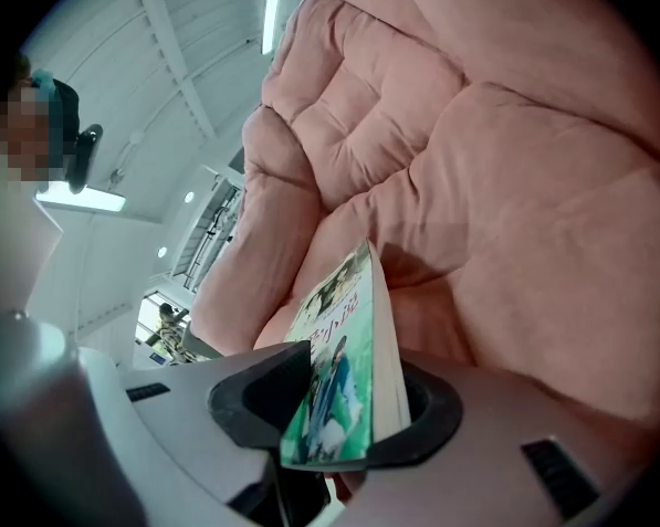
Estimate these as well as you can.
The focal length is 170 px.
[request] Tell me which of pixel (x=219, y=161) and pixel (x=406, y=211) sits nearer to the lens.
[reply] Pixel (x=406, y=211).
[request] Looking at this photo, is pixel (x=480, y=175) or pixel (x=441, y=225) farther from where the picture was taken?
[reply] Pixel (x=441, y=225).
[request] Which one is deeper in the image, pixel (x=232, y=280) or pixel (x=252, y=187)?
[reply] Pixel (x=252, y=187).
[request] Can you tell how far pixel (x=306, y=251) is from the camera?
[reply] 32 cm.
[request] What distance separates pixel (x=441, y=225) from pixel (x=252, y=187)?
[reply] 42 cm.
